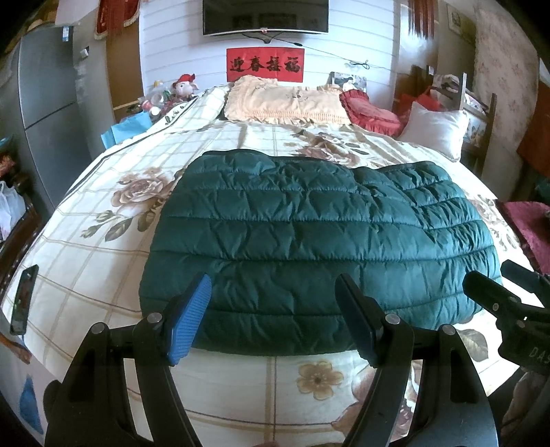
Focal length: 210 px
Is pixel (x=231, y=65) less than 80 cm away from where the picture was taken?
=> No
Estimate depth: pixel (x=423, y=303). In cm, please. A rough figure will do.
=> 15 cm
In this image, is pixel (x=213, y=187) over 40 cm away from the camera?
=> No
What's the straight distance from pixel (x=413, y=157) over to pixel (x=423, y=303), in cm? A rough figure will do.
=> 63 cm
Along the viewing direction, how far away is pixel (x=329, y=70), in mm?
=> 1053 mm
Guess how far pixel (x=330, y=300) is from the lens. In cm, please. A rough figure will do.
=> 15 cm
